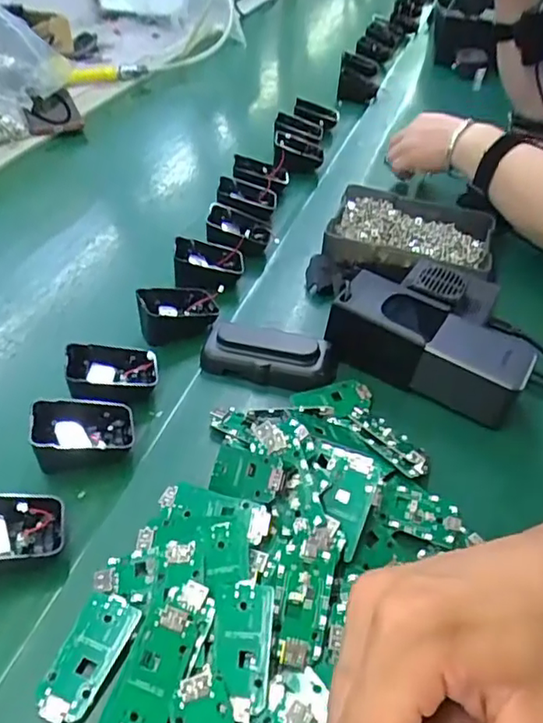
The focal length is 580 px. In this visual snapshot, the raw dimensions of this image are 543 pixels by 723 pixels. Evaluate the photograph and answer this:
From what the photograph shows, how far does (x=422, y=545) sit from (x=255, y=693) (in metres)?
0.140

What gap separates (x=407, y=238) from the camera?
2.026ft

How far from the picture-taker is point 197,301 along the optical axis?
0.533 metres

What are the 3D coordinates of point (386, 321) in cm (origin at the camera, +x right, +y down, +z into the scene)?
(9.0, -3.1, 45.8)

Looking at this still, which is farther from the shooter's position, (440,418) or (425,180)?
(425,180)

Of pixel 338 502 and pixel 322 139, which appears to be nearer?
pixel 338 502

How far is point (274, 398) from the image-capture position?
18.47 inches

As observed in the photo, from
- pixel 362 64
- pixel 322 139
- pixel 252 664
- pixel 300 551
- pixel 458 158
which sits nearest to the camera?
pixel 252 664

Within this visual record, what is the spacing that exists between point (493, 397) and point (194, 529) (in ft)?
0.790

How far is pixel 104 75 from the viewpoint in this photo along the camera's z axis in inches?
40.12

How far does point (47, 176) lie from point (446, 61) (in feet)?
2.624

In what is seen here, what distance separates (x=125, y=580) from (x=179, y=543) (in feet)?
0.120

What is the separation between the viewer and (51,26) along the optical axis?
3.264 ft

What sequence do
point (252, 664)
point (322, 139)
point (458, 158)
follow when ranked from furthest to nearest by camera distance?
point (322, 139)
point (458, 158)
point (252, 664)

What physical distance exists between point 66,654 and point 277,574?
12.0cm

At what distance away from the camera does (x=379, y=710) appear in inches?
6.86

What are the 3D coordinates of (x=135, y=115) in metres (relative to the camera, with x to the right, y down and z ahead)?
(-0.252, -0.456, 1.075)

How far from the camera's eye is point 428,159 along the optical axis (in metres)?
0.706

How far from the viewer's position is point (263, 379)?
471 mm

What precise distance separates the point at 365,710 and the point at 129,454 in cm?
28.4

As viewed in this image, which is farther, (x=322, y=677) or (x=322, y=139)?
(x=322, y=139)

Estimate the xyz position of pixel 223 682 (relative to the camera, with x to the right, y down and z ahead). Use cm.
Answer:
(-2.4, 16.4, 29.9)

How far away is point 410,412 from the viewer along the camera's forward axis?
0.465 m
